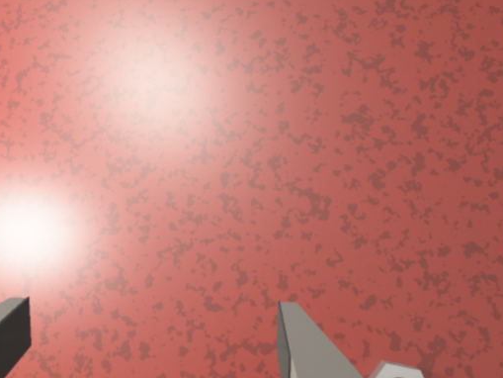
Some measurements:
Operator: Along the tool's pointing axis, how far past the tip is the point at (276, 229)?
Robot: 22.5 cm ahead.
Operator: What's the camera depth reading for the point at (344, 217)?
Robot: Roughly 37.7 cm from the viewpoint.
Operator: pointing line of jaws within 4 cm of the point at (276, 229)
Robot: Nope.
